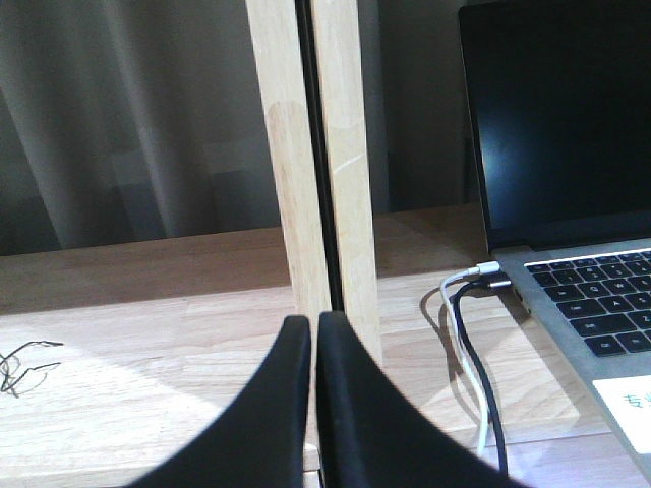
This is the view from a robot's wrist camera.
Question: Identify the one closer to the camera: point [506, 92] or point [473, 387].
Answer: point [473, 387]

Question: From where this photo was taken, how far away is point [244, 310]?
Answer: Approximately 430 mm.

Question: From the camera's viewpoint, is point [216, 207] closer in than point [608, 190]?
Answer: no

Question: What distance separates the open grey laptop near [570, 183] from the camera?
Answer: 439 mm or so.

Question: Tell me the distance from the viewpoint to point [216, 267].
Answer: It's 505 mm away.

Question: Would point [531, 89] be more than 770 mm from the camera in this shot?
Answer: no

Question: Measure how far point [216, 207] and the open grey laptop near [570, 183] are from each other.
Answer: I get 409 mm.

